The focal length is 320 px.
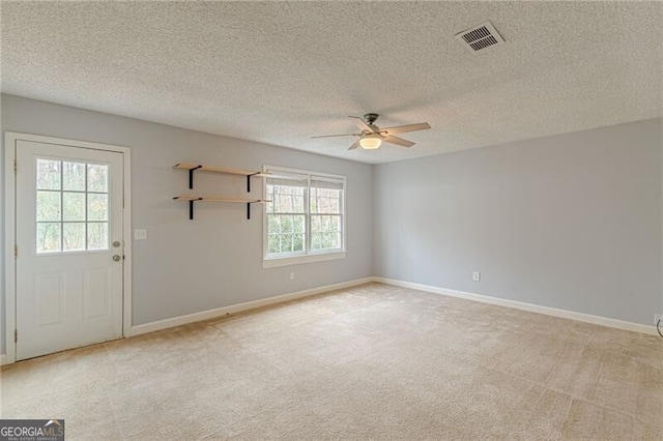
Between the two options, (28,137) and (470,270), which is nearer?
(28,137)

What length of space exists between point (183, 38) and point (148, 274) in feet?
9.32

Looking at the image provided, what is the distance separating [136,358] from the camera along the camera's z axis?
10.2ft

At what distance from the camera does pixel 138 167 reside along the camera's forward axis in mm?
3791

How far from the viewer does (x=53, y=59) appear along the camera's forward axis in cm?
238

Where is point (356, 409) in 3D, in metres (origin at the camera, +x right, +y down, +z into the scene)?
(0.18, 1.35, 2.27)

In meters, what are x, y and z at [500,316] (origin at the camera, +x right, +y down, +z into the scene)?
(2.36, 1.33, 4.42)

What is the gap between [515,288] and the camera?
4.88m

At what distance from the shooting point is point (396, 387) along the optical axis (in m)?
2.57

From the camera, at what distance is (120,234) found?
367 cm

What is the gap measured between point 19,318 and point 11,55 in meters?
2.40

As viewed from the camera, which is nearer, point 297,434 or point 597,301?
point 297,434

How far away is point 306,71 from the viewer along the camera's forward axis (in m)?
2.58

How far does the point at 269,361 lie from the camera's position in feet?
9.92

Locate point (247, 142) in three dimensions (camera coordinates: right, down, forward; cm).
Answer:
(-127, -118, 480)

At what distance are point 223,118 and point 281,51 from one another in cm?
176

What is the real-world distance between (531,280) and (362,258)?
305cm

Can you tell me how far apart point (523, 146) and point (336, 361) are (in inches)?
163

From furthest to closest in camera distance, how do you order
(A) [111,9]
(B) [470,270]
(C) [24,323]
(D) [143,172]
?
(B) [470,270]
(D) [143,172]
(C) [24,323]
(A) [111,9]

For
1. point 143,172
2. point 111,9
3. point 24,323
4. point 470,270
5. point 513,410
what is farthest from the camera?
point 470,270

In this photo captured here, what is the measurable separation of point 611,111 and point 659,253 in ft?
5.85

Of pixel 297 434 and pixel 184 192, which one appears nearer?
pixel 297 434

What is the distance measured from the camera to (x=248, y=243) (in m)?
4.82
